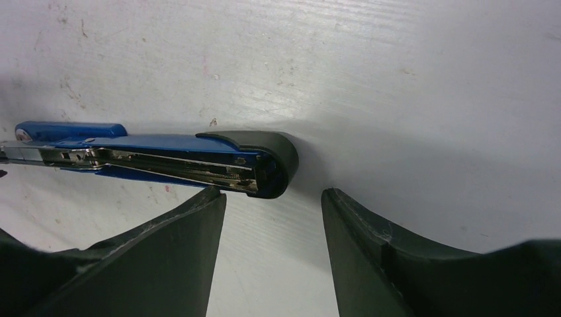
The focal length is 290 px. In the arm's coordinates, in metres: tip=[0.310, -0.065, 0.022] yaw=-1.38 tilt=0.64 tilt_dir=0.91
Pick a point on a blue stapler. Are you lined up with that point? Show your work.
Blue stapler: pixel (240, 161)
Where the gripper would land if it went straight down: (272, 193)
Gap right in the picture ≈ -0.014 m
Gap up in the picture ≈ 0.018 m
Picture right, in the arm's axes = (cos(yaw), sin(yaw)) = (cos(-1.38), sin(-1.38)) = (0.190, -0.982)
Picture up, in the arm's axes = (-sin(yaw), cos(yaw)) = (0.982, 0.190)
Move = gap right × picture right + gap up × picture up = -0.014 × (0.190, -0.982) + 0.018 × (0.982, 0.190) = (0.015, 0.017) m
New position = tip + move = (0.310, -0.065) + (0.015, 0.017) = (0.325, -0.048) m
Distance to move = √(0.015² + 0.017²) = 0.023 m
Lined up (within 0.02 m)? 0.023 ≥ 0.02, so no
